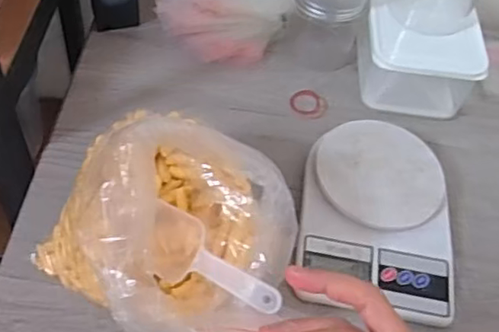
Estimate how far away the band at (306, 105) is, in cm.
72.4
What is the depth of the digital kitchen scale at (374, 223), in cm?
61.1
